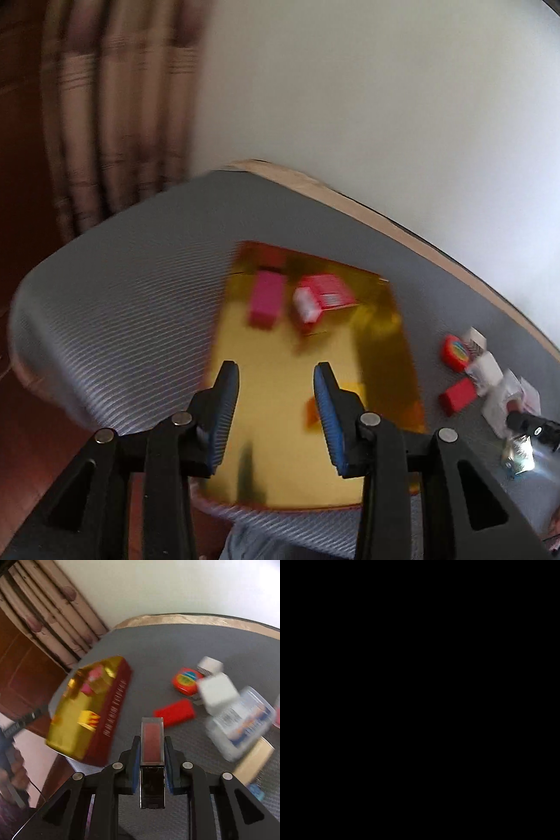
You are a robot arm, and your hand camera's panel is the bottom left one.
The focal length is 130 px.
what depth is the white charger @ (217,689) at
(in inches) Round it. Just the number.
6
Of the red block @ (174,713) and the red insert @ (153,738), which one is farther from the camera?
red block
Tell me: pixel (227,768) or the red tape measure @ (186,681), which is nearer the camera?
pixel (227,768)
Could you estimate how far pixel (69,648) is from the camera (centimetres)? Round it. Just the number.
80
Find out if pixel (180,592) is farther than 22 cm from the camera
yes
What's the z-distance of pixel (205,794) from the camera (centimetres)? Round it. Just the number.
4
